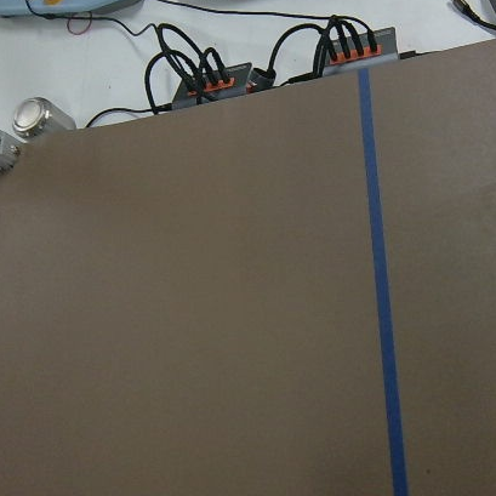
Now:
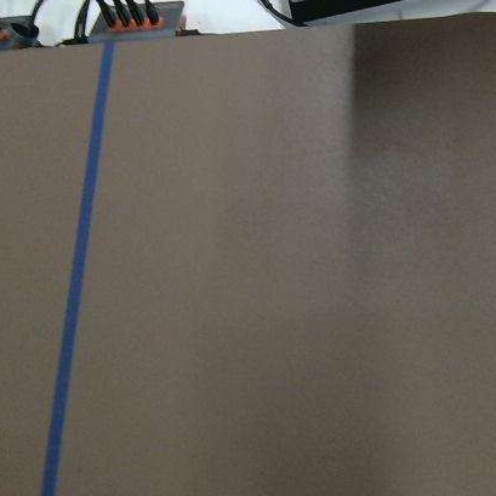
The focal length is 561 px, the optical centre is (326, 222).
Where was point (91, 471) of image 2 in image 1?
[438, 469]
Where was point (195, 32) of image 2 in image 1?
[413, 53]
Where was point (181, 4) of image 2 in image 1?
[393, 30]
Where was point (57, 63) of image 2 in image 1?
[321, 92]
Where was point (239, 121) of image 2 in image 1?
out of view
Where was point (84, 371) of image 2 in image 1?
[408, 373]
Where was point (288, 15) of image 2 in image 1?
out of view
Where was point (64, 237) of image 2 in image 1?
[359, 249]
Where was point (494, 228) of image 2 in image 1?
out of view
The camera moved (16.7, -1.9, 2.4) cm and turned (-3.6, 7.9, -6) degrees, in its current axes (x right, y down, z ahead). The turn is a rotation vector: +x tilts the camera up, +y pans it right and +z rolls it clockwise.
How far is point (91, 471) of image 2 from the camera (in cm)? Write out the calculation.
Match in image 1: (438, 469)
Lens distortion: small
With the camera's turn undone = (438, 469) rotated by (3.6, -7.9, 6) degrees = (334, 431)
Parallax in x = 334 - 91 = 243 px
Pixels from centre = 334 - 326 = 8 px
Depth = (focal length · move right - pixels from centre · move ahead) / parallax = (561 · 16.7 - 8 · 2.4) / 243 = (9368.7 - 19.2) / 243 = 9349.5 / 243 = 38.5 cm
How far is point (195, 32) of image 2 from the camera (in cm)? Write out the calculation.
Match in image 1: (413, 53)
Lens distortion: small
With the camera's turn undone = (413, 53) rotated by (3.6, -7.9, 6) degrees = (355, 23)
Parallax in x = 355 - 195 = 160 px
Pixels from centre = 355 - 326 = 29 px
Depth = (focal length · move right - pixels from centre · move ahead) / parallax = (561 · 16.7 - 29 · 2.4) / 160 = (9368.7 - 69.6) / 160 = 9299.1 / 160 = 58.1 cm
